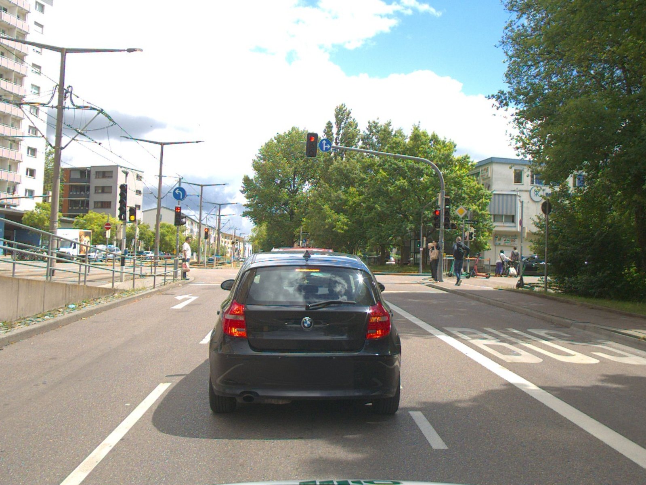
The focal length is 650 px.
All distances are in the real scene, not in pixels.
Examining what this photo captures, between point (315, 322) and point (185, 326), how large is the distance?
7.29 m

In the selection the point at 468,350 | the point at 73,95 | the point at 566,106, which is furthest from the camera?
the point at 73,95

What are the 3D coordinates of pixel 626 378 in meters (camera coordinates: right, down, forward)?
(3.65, 1.55, 7.87)

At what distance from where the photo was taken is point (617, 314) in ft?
48.5

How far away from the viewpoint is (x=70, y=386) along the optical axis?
22.7 ft

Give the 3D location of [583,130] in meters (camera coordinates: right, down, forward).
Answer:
(5.84, -2.39, 14.66)

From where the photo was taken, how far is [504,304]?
17.6 m

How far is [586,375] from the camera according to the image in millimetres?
7951

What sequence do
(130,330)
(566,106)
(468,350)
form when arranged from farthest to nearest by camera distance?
(566,106) > (130,330) > (468,350)

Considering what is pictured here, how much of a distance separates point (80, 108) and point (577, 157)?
2162cm

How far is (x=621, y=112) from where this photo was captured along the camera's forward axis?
15.0 m

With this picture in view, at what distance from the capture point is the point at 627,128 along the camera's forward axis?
14734 mm

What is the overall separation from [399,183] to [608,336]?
44686mm

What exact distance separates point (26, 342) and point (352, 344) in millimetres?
6481

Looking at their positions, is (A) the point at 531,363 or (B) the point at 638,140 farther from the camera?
(B) the point at 638,140

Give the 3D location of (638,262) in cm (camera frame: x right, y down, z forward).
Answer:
(1148, 71, 2379)

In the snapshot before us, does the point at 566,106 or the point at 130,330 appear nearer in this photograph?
the point at 130,330

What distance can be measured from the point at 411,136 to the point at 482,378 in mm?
54877

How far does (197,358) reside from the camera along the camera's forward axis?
8660 millimetres

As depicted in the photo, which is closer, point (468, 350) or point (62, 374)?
point (62, 374)

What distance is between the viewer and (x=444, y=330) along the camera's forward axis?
12.3 metres

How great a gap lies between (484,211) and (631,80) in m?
40.3

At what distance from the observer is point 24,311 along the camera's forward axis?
11.4 m
